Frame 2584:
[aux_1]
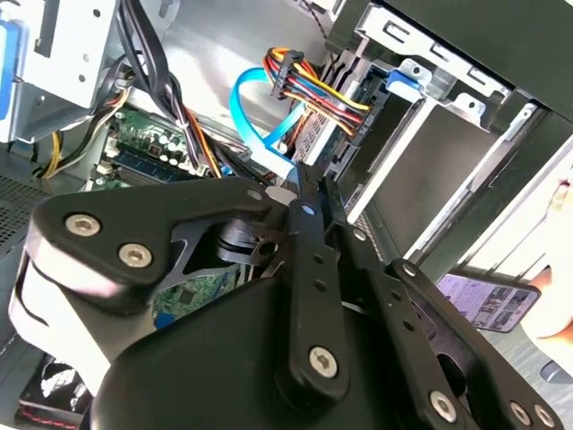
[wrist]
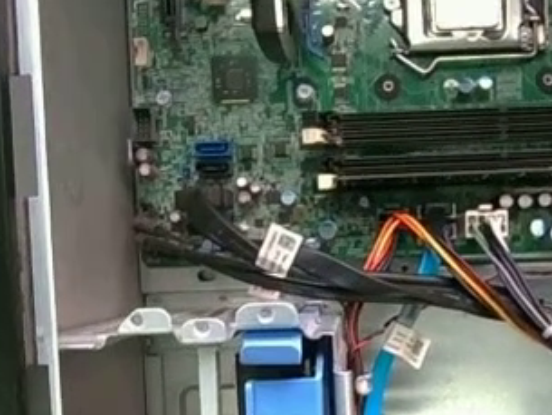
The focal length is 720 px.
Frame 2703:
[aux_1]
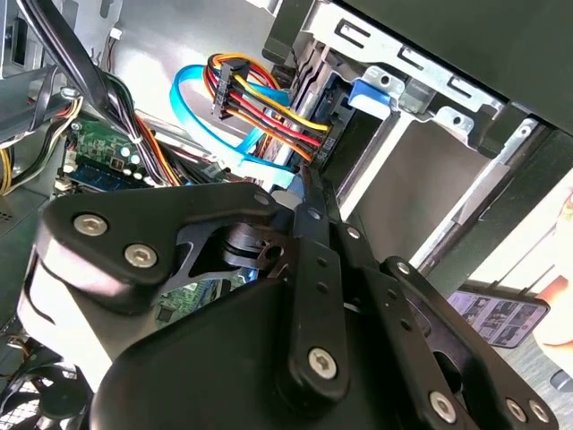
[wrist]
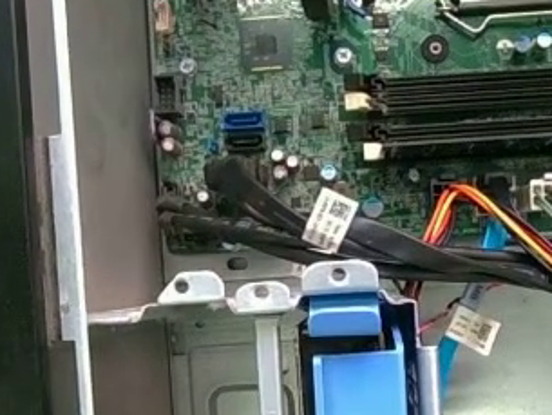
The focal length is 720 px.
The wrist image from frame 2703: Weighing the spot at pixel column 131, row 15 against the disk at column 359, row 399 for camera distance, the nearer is the disk at column 359, row 399.
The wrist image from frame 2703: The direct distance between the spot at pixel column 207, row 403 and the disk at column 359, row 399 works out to 17.0 centimetres.
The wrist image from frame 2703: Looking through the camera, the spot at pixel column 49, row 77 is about 16.2 centimetres away.
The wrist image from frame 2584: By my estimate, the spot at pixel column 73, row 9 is 28.5 centimetres from the camera.
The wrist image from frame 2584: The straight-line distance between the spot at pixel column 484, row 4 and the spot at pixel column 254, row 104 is 11.6 centimetres.
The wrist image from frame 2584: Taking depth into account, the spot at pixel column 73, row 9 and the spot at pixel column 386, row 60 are 13.9 centimetres apart.
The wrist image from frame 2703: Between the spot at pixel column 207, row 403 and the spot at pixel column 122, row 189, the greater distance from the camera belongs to the spot at pixel column 207, row 403.
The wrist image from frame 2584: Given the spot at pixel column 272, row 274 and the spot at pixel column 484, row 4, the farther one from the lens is the spot at pixel column 484, row 4.
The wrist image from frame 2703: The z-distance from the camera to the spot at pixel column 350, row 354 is 16.1 centimetres.
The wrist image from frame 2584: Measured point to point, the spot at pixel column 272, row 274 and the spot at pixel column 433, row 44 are 13.7 centimetres apart.
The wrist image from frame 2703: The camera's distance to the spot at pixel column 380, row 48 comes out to 30.9 centimetres.
